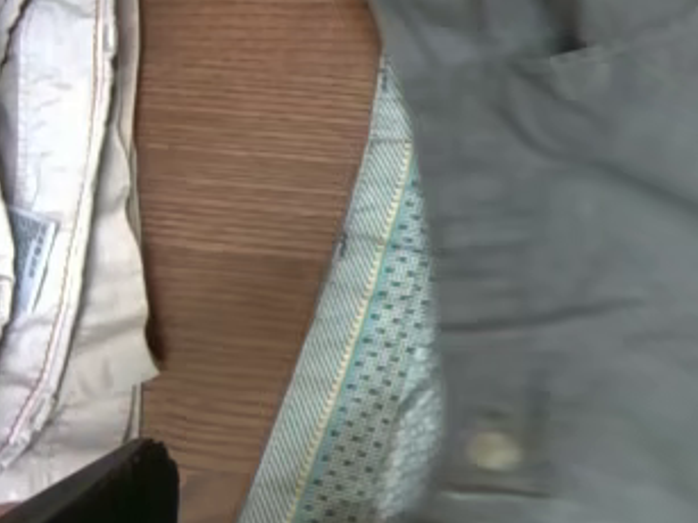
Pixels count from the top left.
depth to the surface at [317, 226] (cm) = 32.2
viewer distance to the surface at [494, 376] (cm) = 30.9
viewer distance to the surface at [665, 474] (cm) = 29.1
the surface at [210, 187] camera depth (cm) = 32.8
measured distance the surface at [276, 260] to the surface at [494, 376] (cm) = 10.4
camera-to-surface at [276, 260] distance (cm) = 32.2
